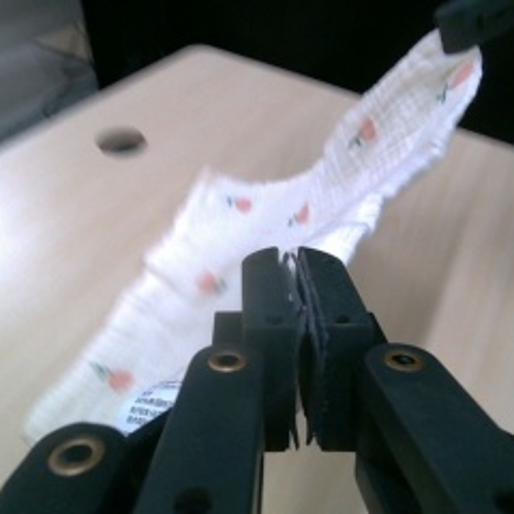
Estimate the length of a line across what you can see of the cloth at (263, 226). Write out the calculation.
Actual span ≈ 32.9 cm
Edges: (29, 418), (476, 52)
Apparent span = √((476 − 29)² + (418 − 52)²) = 578 px
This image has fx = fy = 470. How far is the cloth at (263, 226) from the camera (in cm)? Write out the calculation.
Distance from the camera = focal length × actual span ÷ apparent span = 470 × 32.9 ÷ 578 = 26.8 cm
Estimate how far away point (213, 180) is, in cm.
43.3
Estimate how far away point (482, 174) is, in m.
0.473
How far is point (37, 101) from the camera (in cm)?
184.5
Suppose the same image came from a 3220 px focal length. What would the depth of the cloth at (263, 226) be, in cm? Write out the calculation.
Distance from the camera = focal length × actual span ÷ apparent span = 3220 × 32.9 ÷ 578 = 183.3 cm
